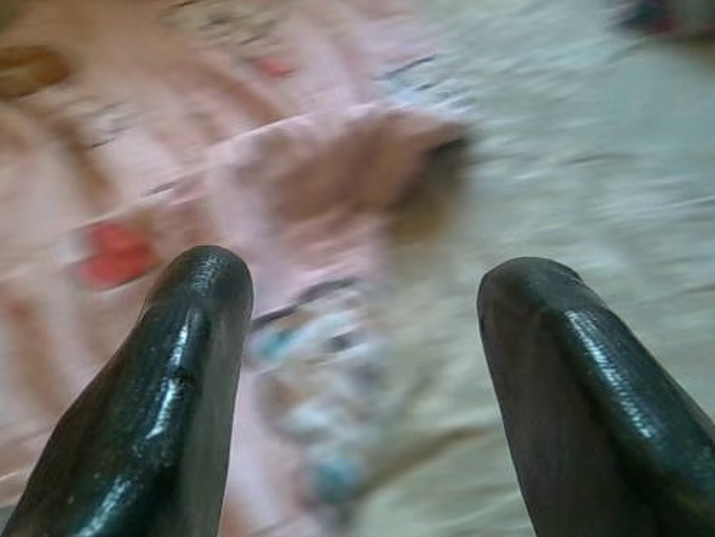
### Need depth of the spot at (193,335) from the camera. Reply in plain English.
Close to 2.8 inches.

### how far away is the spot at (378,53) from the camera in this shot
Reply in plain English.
The camera is 32.8 inches from the spot at (378,53).

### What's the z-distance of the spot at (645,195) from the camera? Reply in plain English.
That's 25.2 inches.

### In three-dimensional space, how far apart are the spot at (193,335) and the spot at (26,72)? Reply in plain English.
Best guess: 34.6 inches.

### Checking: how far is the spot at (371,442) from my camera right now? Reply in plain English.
Around 16.0 inches.

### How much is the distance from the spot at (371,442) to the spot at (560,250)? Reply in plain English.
Straight line: 11.4 inches.

